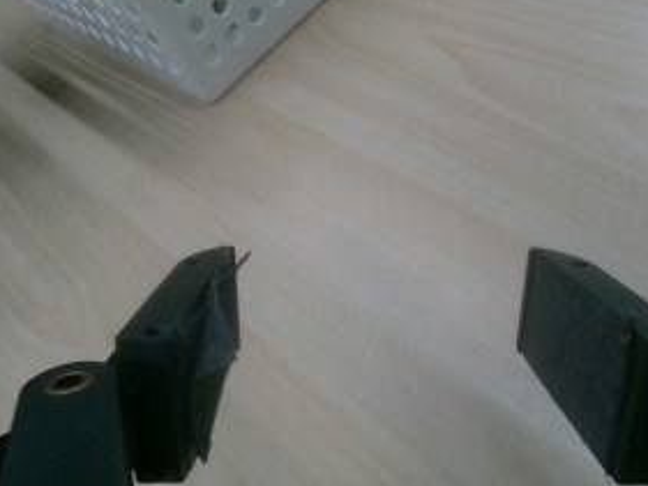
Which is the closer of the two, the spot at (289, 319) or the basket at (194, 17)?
spot at (289, 319)

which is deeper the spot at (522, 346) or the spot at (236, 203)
spot at (236, 203)

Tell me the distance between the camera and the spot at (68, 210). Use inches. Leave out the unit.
9.3

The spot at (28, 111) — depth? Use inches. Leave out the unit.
11.3

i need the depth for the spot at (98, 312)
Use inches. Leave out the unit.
7.9

